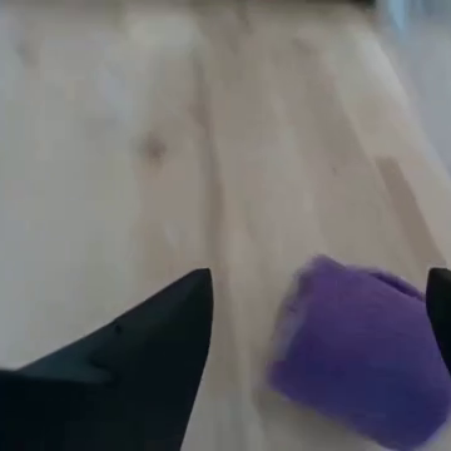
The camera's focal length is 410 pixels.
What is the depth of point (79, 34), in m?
0.242
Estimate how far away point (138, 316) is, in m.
0.077
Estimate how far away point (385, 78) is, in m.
0.279
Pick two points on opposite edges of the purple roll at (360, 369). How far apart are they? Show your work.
Real span ≈ 5.3 cm
Opposite edges: (335, 419), (405, 283)
Span in pixels = √((405 − 335)² + (419 − 283)²) = 153 px
